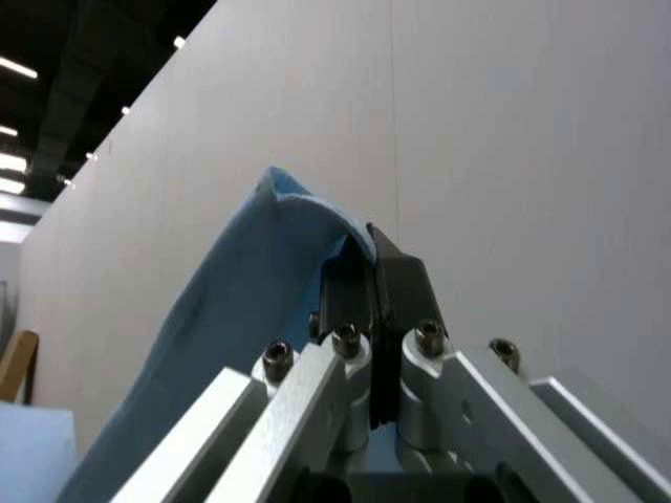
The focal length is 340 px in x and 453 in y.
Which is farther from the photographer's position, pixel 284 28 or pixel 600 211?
pixel 284 28

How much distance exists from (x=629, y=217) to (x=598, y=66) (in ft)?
0.552

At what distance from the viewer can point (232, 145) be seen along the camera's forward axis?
110.8 centimetres

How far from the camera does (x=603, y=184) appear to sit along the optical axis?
458 millimetres

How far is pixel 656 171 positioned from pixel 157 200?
1563 millimetres

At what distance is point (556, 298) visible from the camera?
481 mm

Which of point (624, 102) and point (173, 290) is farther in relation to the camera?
point (173, 290)

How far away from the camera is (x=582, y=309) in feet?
1.508

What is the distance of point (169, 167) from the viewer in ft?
4.667

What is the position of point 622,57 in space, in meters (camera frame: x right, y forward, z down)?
(0.396, 0.459, -0.201)

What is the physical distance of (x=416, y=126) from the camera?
26.13 inches

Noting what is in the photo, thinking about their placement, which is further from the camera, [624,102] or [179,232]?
[179,232]

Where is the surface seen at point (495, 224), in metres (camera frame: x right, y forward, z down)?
(0.264, 0.547, -0.035)

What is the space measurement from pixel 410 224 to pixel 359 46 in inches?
14.26

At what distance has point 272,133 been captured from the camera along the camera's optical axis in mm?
972

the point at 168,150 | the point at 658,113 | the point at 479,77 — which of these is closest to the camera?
the point at 658,113

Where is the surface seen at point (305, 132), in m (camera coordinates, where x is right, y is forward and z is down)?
(-0.068, 0.876, -0.235)

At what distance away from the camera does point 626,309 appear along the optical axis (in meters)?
0.429

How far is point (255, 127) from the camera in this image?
1031 mm

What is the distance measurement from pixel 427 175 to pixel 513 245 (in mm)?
182

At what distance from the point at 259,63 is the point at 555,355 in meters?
0.963

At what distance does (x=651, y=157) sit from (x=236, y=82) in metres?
1.065

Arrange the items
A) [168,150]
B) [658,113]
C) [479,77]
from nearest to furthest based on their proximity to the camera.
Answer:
[658,113]
[479,77]
[168,150]
